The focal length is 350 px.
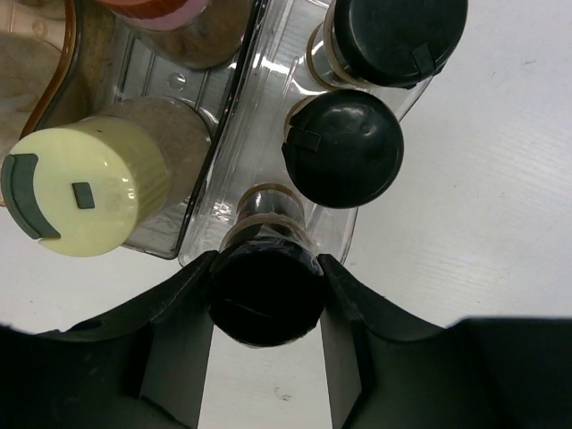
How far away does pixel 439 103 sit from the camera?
0.705 feet

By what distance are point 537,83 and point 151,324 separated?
0.253 meters

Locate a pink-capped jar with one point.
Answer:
[162, 8]

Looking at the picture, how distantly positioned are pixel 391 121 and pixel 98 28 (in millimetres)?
157

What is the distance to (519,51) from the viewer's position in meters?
0.206

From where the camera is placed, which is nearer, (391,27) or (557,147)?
(391,27)

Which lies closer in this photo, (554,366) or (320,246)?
(554,366)

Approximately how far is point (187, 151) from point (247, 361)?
0.582 feet

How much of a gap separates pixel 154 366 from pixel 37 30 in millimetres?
216

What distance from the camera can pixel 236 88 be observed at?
0.170 m

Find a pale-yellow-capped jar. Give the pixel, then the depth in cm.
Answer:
[86,188], 11.6 cm

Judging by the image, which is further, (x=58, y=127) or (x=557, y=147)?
(x=557, y=147)

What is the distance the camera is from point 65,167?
11.4 centimetres

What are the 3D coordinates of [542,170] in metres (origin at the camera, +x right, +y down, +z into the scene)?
(0.172, -0.033, 0.229)

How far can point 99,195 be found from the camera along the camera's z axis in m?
0.117

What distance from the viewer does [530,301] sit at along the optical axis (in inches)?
10.24

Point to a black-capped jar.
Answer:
(265,299)

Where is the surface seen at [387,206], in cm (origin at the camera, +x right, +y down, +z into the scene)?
(7.1, -1.0, 23.5)

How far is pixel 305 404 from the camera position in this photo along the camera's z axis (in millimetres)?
288

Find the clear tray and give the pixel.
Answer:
(252, 107)

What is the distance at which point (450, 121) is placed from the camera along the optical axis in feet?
0.716
